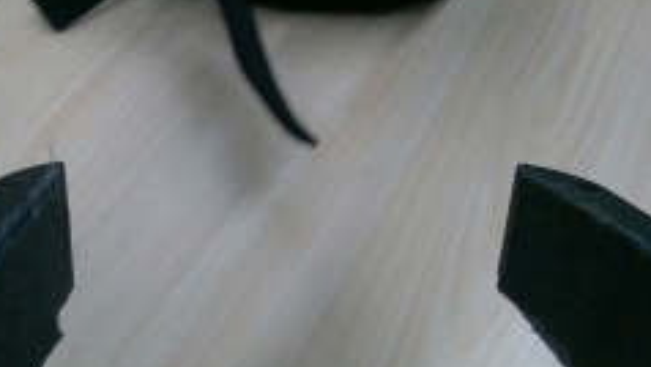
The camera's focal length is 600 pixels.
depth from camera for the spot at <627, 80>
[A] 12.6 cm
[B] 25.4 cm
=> B
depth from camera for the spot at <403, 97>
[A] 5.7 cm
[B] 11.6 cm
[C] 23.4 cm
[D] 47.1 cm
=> C
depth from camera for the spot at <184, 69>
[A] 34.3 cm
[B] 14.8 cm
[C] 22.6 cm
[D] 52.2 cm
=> C
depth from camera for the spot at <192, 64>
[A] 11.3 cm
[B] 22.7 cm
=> B
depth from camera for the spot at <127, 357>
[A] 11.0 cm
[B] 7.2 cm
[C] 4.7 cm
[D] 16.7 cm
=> D
